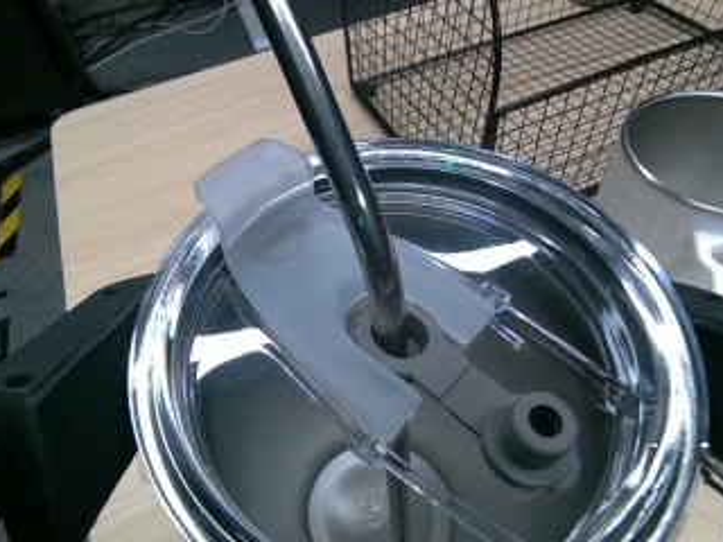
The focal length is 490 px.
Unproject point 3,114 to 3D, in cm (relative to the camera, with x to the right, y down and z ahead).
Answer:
(-105.2, -46.2, 142.5)

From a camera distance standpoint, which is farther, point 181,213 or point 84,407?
point 181,213

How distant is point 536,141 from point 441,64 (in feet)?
0.460

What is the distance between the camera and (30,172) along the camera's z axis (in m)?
1.412

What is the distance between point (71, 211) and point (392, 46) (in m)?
0.324

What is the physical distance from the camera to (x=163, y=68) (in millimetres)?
1727

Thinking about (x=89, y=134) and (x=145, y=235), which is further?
(x=89, y=134)

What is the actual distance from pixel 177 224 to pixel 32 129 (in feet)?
4.918

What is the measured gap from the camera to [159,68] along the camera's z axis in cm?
173.0

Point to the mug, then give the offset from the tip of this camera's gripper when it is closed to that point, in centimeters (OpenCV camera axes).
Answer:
(649, 202), offset (11.6, -3.7, 9.8)

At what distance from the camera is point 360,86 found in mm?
432

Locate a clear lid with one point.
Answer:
(274, 339)

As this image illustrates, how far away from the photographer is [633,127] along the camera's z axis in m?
0.237

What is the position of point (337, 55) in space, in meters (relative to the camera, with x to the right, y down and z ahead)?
(-0.023, -0.212, 0.482)

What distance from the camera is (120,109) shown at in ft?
1.487

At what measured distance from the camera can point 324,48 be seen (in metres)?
0.492

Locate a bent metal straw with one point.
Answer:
[333,125]

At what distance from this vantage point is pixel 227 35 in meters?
1.841

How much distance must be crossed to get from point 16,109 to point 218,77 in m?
1.334

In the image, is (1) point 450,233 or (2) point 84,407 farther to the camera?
(1) point 450,233
